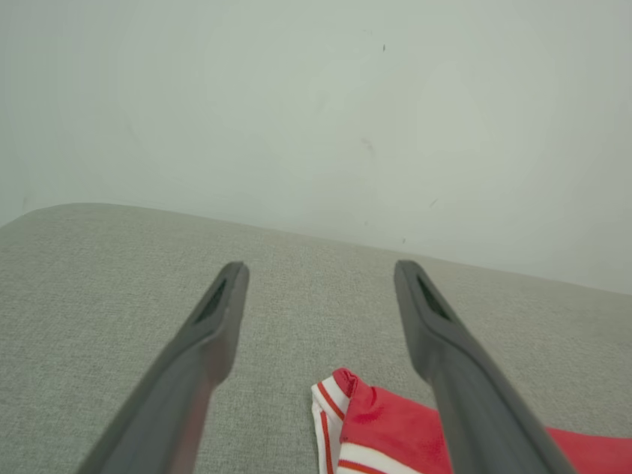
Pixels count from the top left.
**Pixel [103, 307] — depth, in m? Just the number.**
0.264

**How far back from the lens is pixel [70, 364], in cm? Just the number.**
22.0

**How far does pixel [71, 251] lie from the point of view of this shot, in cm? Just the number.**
31.5

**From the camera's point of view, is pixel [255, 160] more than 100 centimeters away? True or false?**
false

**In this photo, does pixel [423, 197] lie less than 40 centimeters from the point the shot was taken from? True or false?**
false

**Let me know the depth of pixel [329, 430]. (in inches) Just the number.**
8.2

